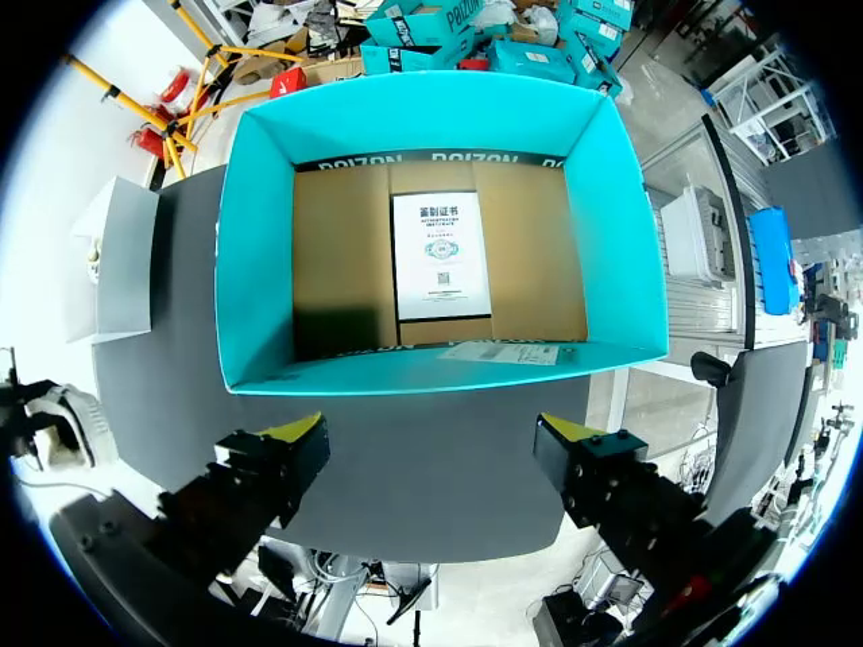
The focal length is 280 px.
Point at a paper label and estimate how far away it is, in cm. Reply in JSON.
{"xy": [441, 272], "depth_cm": 34.3}
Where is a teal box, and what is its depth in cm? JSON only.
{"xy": [289, 138], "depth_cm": 25.4}
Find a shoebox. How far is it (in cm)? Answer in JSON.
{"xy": [460, 241], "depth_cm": 34.3}
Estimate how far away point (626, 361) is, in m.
0.198
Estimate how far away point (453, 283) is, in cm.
34.4
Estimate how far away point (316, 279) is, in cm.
33.9
